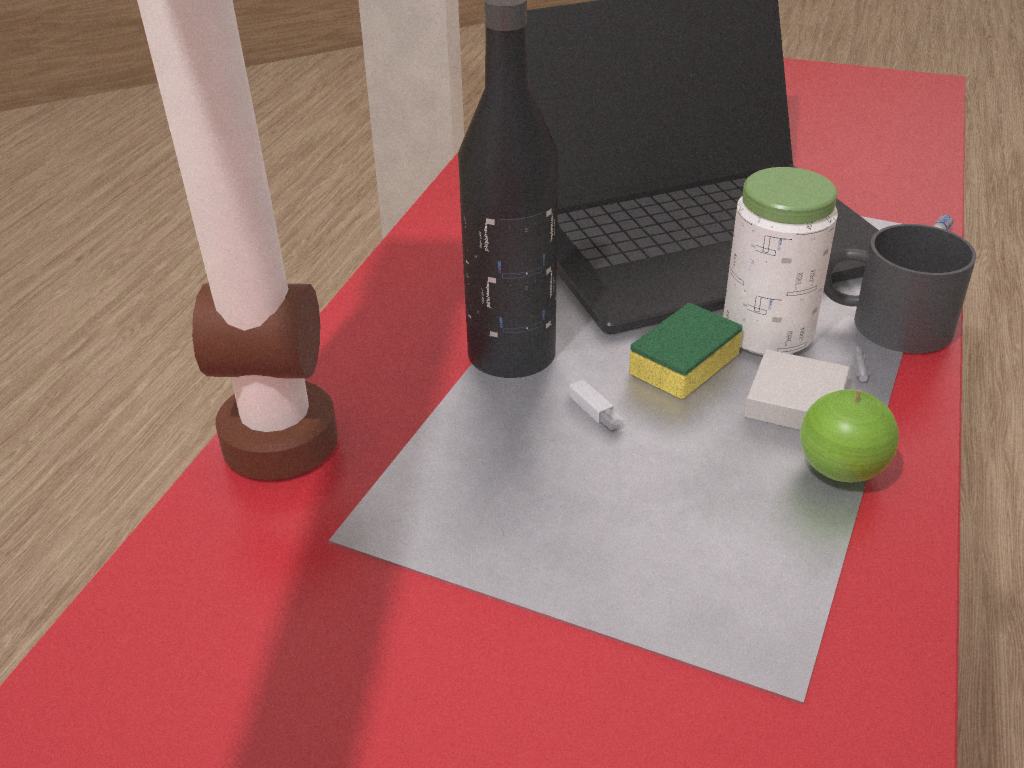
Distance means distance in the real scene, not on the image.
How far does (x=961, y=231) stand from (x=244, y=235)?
2.438ft

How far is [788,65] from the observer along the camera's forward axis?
1.446 meters

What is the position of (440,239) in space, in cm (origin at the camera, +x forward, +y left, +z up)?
(108.8, 7.2, 14.7)

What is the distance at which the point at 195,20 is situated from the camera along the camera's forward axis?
59.6cm

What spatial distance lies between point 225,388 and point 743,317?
1.671m

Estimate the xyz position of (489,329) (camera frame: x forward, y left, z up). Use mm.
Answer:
(873, 18, 44)

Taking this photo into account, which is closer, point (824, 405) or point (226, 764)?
point (226, 764)

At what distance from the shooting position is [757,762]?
611mm

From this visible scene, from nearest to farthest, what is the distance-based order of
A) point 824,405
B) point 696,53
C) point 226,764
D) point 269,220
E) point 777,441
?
point 226,764, point 269,220, point 824,405, point 777,441, point 696,53

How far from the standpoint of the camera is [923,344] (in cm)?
91.1

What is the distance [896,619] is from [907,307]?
0.306 m

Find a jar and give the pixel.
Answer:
(780,258)

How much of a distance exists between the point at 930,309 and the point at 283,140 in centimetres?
278.4

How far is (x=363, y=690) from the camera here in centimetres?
65.4

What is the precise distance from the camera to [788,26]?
4113 mm

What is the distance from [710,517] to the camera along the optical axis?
0.764m

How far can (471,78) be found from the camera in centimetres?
374.6

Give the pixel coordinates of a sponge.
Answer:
[685, 350]

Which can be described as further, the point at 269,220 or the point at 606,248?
the point at 606,248
